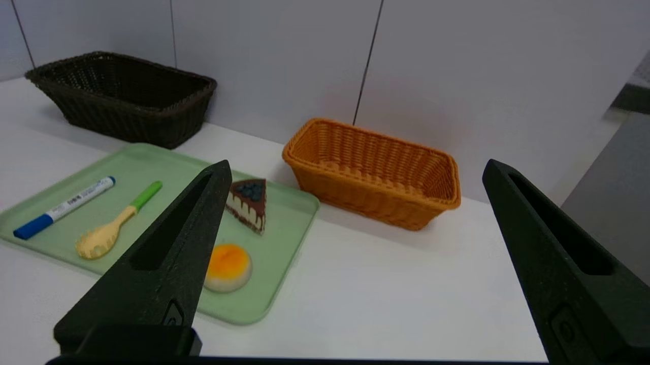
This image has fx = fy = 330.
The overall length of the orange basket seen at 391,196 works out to 28 cm.
